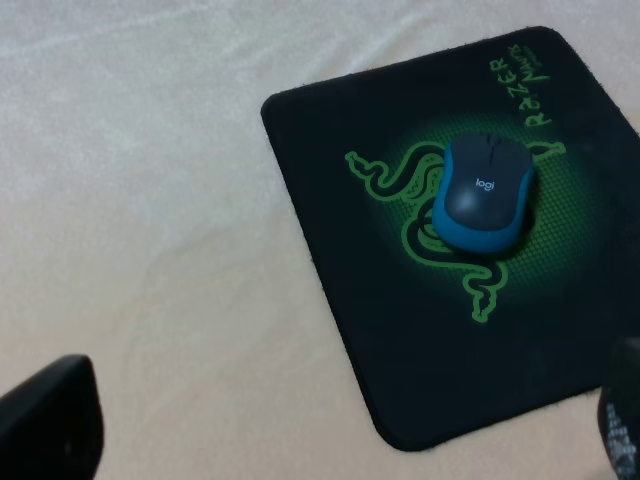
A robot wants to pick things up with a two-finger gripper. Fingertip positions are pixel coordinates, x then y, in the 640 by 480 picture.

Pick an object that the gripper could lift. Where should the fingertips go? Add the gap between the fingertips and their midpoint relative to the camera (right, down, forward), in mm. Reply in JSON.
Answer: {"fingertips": [[421, 187], [539, 212]], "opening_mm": 77, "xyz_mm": [101, -28, 398]}

